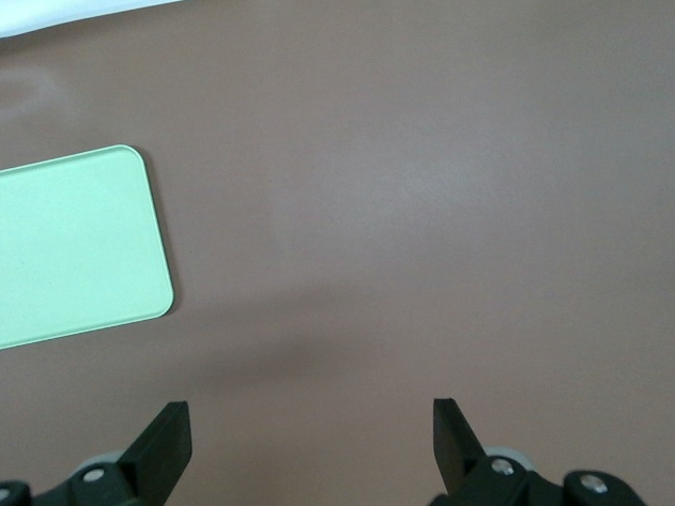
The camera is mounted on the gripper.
From the camera, how far is the point at (x=353, y=204)? Answer in inches.
approx. 24.3 in

Give me the depth of the point at (x=182, y=416). Answer in inches.
approx. 5.7 in

What's the length of the vector from the point at (x=105, y=400) to the point at (x=353, y=204)? Answer in inches.
approx. 19.5 in

